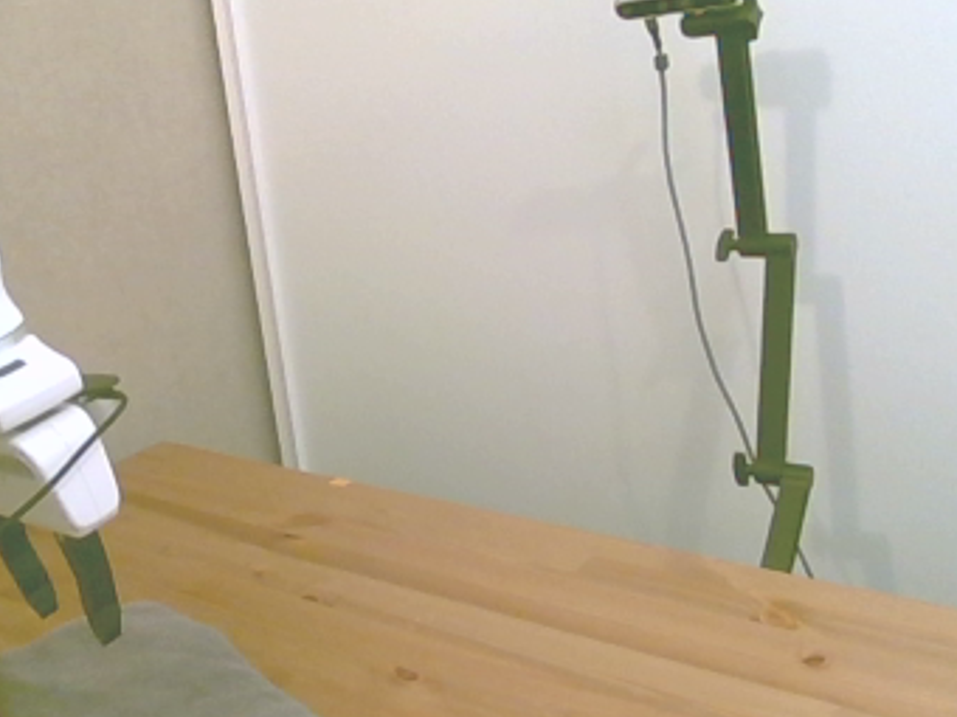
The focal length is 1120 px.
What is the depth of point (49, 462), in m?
0.669
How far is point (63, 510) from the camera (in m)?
0.677
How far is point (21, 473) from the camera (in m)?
0.707
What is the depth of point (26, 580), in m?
0.809
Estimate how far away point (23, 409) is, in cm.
66.7
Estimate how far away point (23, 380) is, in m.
0.679
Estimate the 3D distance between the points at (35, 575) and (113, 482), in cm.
16.6
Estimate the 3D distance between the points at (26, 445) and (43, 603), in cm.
20.4
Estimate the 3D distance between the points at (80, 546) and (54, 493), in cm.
6.7
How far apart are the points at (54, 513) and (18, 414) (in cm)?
7.1
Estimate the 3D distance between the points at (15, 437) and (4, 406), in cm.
2.2
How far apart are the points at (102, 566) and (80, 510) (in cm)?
7.8
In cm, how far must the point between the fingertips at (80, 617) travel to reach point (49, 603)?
4.1
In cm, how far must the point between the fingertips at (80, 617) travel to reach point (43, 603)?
4.1
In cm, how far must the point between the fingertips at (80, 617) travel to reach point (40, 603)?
4.2
